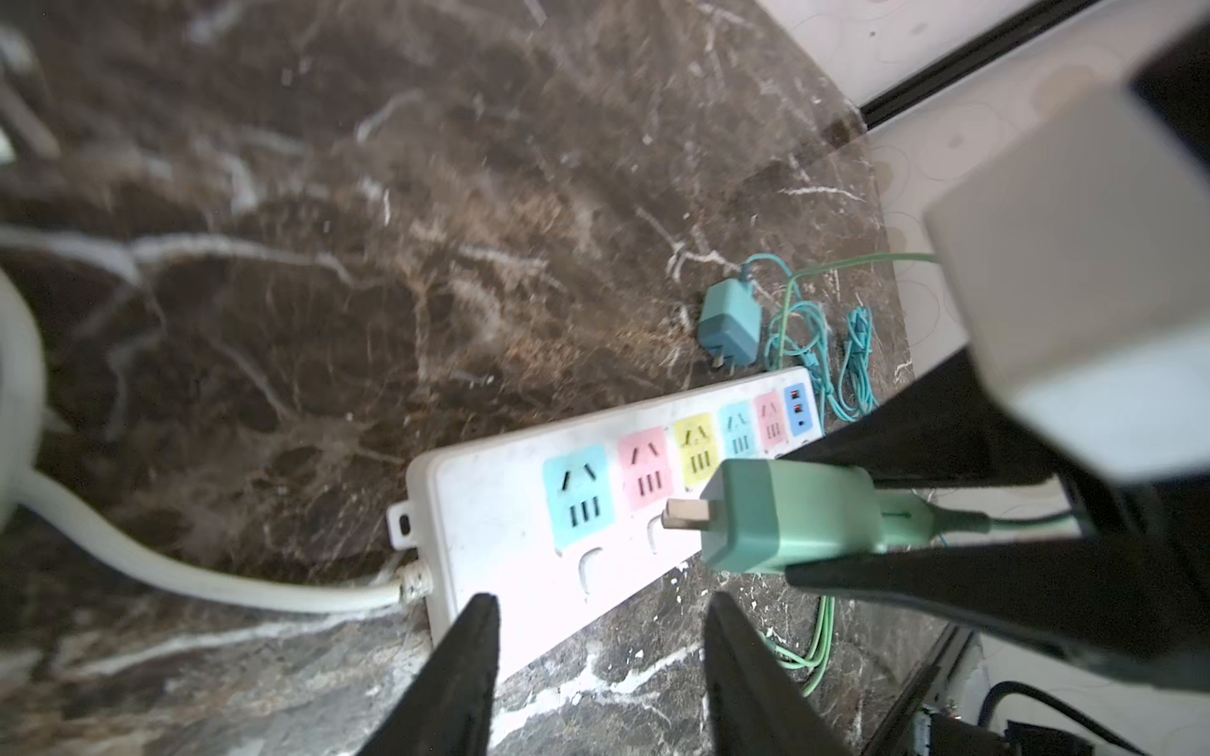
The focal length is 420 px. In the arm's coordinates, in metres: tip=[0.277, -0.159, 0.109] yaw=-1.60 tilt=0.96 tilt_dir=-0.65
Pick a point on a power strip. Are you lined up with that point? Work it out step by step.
Power strip: pixel (527, 518)
Going straight down, the gripper lands at: (473, 574)
Offset right in the picture ≈ 0.020 m
Offset up in the picture ≈ 0.018 m
Picture right, in the arm's axes = (cos(yaw), sin(yaw)) = (cos(-1.60), sin(-1.60)) = (-0.029, -1.000)
Picture up, in the arm's axes = (-sin(yaw), cos(yaw)) = (1.000, -0.029)
Move = offset right × picture right + offset up × picture up = 0.020 × (-0.029, -1.000) + 0.018 × (1.000, -0.029) = (0.017, -0.021) m
Target = tip + move = (0.277, -0.159) + (0.017, -0.021) = (0.294, -0.180) m
Distance to move = √(0.017² + (-0.021)²) = 0.027 m
Lined up (within 0.02 m)? 0.027 ≥ 0.02, so no
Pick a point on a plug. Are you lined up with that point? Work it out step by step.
Plug: pixel (728, 324)
Going straight down, the gripper lands at: (473, 574)
Offset right in the picture ≈ 0.169 m
Offset up in the picture ≈ 0.130 m
Picture right, in the arm's axes = (cos(yaw), sin(yaw)) = (cos(-1.60), sin(-1.60)) = (-0.029, -1.000)
Picture up, in the arm's axes = (-sin(yaw), cos(yaw)) = (1.000, -0.029)
Move = offset right × picture right + offset up × picture up = 0.169 × (-0.029, -1.000) + 0.130 × (1.000, -0.029) = (0.125, -0.173) m
Target = tip + move = (0.277, -0.159) + (0.125, -0.173) = (0.402, -0.332) m
Distance to move = √(0.125² + (-0.173)²) = 0.213 m
Lined up (within 0.02 m)? 0.213 ≥ 0.02, so no
